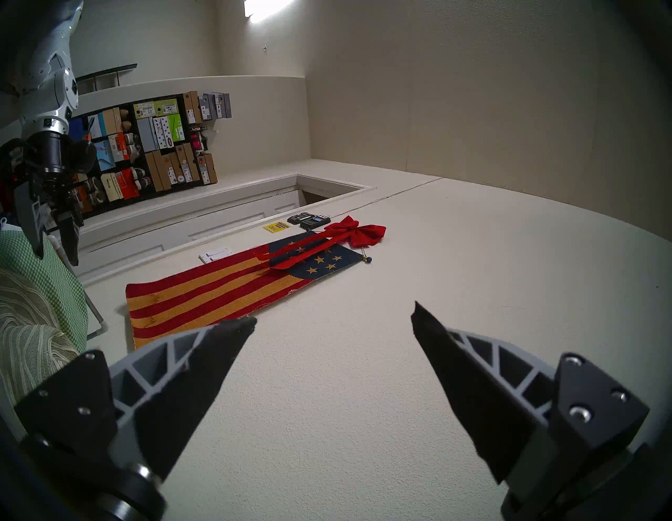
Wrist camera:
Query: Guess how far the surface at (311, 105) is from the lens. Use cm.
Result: About 271.5 centimeters from the camera.
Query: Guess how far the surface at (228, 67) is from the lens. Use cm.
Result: About 372.7 centimeters from the camera.
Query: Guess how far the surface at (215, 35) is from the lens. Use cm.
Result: About 365.7 centimeters from the camera.
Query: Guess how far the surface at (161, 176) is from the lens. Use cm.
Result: About 180.3 centimeters from the camera.
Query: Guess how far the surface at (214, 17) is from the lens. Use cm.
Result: About 351.1 centimeters from the camera.
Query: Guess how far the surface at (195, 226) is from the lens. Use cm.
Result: About 175.0 centimeters from the camera.
